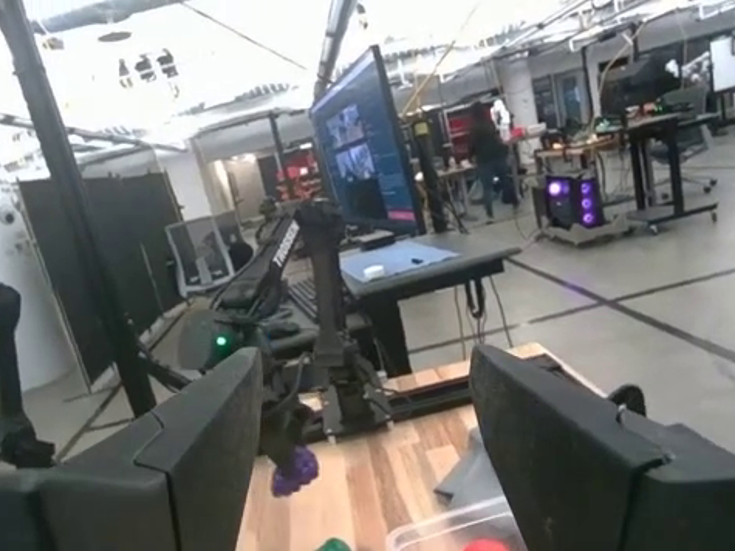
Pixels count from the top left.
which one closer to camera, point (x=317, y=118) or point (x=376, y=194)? Point (x=376, y=194) sits closer.
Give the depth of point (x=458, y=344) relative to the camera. The depth is 3.34 metres.
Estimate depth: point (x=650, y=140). Around 4.90 metres.
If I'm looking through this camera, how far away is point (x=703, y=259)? I'd say 3.90 metres.
